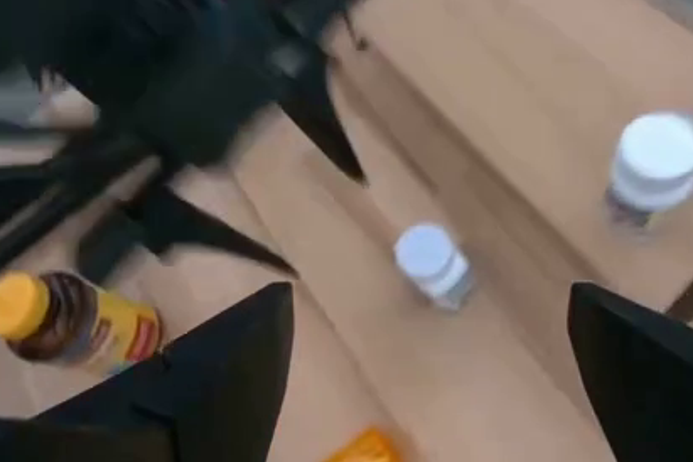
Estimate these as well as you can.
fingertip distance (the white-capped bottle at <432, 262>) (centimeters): 26.2
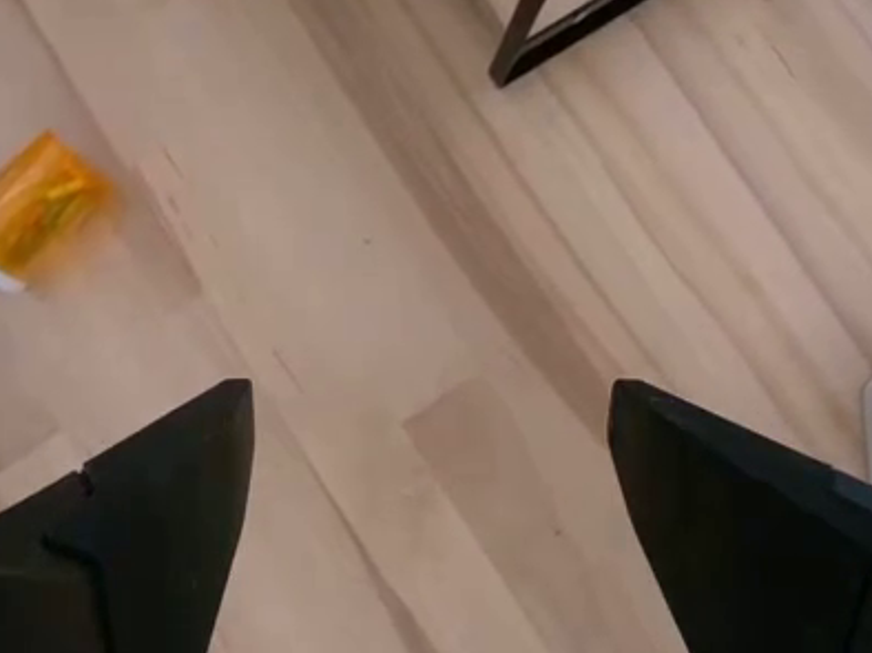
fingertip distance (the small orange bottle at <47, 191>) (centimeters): 27.5
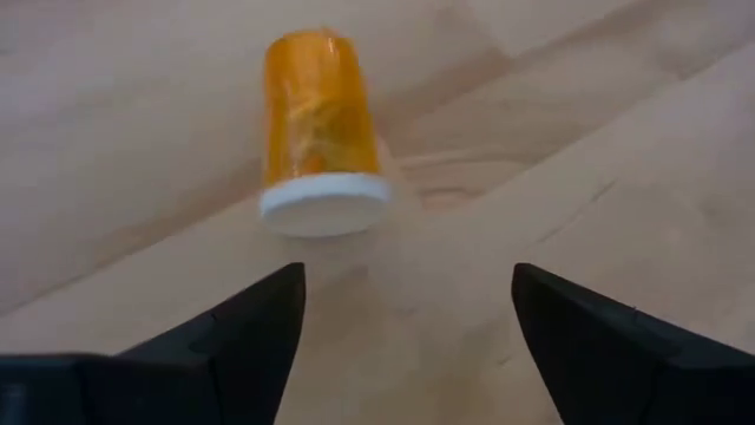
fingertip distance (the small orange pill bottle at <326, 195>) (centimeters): 3.8
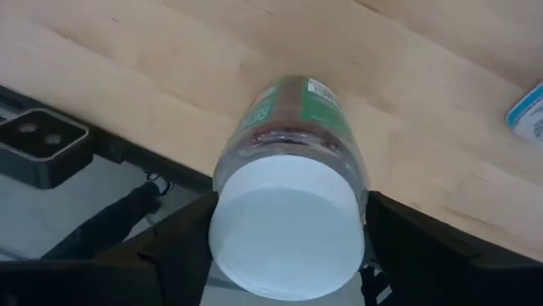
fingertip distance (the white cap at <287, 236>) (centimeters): 2.8
